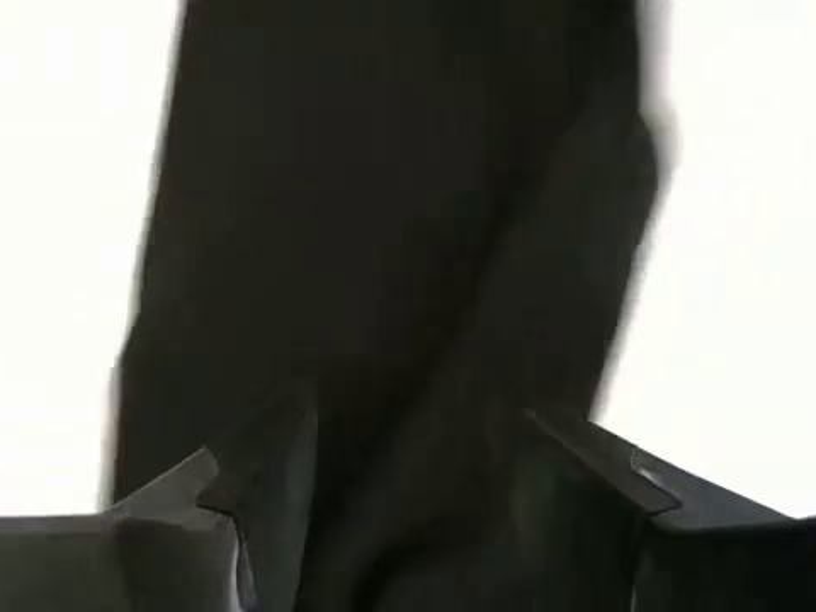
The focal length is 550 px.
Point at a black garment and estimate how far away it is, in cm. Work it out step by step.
Location: (410, 175)
Edges: (147, 245), (613, 331)
Size in pixels = sqrt((613 - 147)^2 + (331 - 245)^2) = 474 px
Real size: about 19.0 cm
Distance from the camera = focal length * real size / size in pixels = 550 * 19.0 / 474 = 22.0 cm
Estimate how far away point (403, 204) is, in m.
0.21
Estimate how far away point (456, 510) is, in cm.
21.6
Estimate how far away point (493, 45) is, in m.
0.21
